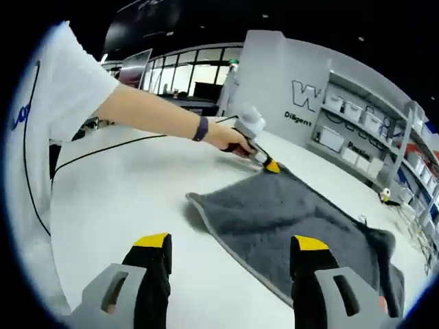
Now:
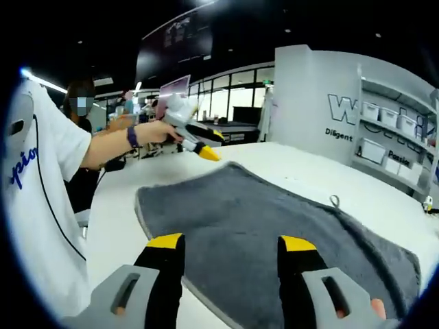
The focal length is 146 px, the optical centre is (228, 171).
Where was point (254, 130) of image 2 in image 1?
[213, 106]
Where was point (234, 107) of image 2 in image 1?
[196, 83]
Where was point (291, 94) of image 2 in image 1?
[254, 76]
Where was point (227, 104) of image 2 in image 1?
[189, 79]
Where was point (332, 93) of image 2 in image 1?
[297, 80]
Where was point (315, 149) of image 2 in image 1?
[272, 129]
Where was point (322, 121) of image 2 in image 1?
[283, 104]
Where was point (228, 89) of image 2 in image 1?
[193, 64]
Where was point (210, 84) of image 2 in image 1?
[175, 58]
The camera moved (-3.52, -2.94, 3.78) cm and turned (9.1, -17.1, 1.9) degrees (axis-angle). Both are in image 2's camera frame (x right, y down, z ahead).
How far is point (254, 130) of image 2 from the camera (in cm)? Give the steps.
Match in image 1: (213, 106)
Lens distortion: too large to triangulate
Estimated depth ≈ 260.0 cm
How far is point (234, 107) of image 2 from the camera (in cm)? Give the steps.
Match in image 1: (196, 83)
Lens distortion: too large to triangulate
Estimated depth ≈ 395.9 cm
